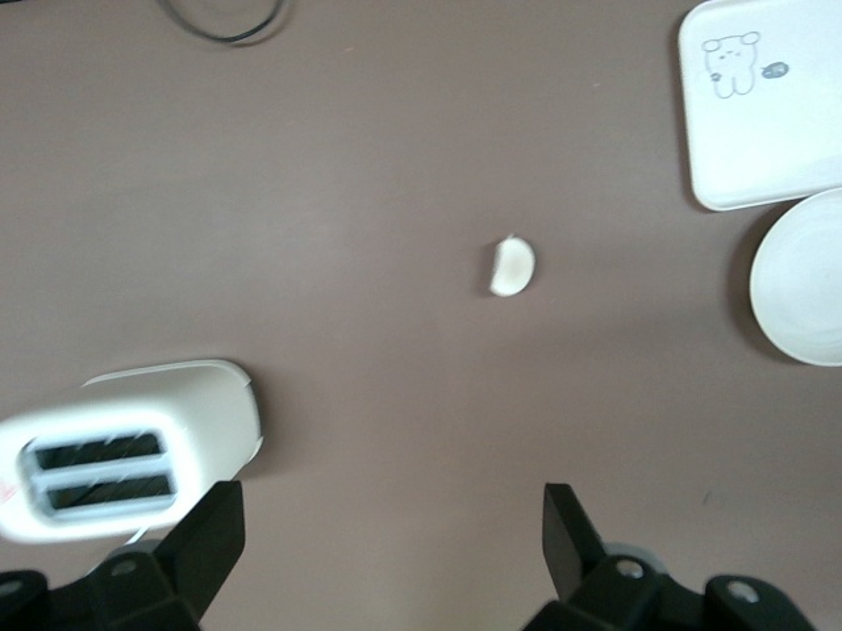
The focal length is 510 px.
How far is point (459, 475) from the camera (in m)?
0.634
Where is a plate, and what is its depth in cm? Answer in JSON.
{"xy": [800, 276], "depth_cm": 58.0}
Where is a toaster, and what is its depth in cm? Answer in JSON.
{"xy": [133, 447], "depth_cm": 49.4}
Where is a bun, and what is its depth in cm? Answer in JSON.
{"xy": [512, 266], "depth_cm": 56.5}
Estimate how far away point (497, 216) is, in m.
0.587
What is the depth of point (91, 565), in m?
0.666
